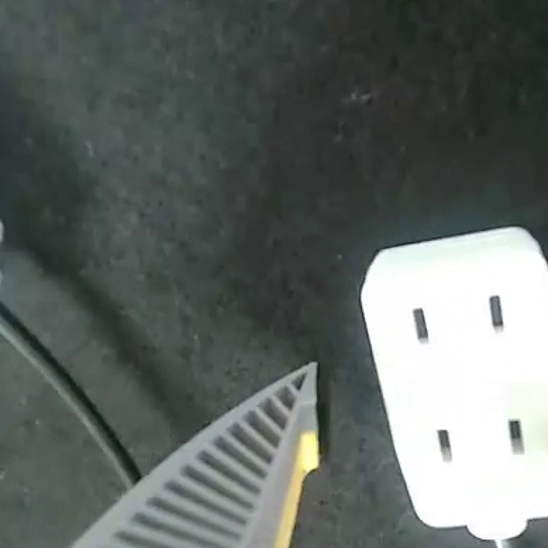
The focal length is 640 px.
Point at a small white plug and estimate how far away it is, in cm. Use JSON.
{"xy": [461, 312], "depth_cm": 10.1}
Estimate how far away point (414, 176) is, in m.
0.113
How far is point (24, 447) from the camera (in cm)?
14.0
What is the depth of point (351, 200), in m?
0.116
